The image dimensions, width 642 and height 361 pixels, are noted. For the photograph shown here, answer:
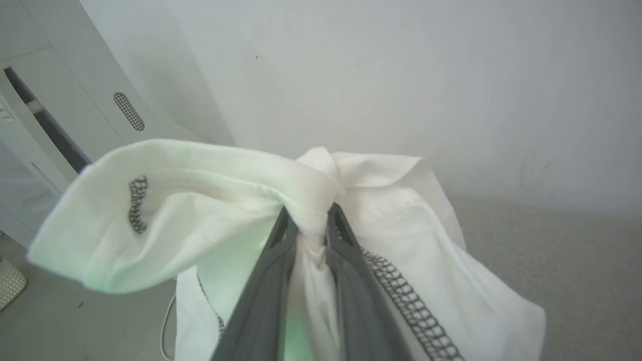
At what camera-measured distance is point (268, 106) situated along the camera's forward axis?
63.3 centimetres

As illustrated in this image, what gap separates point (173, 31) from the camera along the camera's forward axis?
24.86 inches

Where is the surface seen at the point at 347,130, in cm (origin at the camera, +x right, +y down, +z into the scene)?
(6.5, -10.1, 56.2)

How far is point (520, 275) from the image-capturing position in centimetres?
27.8

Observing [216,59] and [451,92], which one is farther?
[216,59]

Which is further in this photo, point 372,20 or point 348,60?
point 348,60

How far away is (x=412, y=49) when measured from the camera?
0.40 m

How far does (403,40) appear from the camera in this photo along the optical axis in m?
0.40

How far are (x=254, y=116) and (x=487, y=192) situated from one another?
0.58 metres

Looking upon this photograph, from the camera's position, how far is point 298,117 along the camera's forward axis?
0.61 meters

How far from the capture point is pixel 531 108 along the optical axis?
36.4cm

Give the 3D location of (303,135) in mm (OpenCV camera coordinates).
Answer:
(-39, -100, 639)

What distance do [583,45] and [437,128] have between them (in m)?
0.22

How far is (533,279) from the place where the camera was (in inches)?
10.69

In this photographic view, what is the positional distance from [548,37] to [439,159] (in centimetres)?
24.8

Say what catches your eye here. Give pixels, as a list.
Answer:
- garment (200, 200)

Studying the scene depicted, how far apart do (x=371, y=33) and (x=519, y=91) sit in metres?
0.25

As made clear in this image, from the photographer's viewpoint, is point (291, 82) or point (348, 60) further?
point (291, 82)
